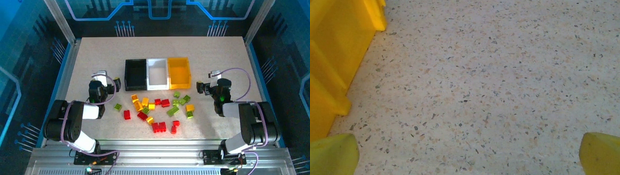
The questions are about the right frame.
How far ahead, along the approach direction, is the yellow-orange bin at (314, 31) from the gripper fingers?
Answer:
5.1 centimeters.
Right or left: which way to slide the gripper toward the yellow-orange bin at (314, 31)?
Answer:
Left.
